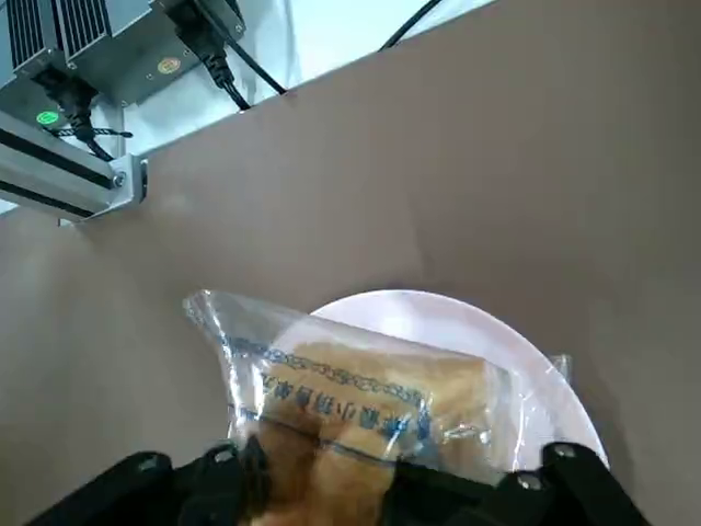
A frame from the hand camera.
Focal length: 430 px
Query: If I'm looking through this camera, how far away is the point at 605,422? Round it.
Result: 19 cm
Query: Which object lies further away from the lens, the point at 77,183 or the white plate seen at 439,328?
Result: the point at 77,183
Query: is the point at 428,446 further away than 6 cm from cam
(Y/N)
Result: Y
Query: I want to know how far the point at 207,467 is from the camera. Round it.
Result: 10 cm
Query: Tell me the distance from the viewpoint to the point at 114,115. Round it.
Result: 34 cm
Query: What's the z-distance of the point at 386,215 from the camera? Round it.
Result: 25 cm
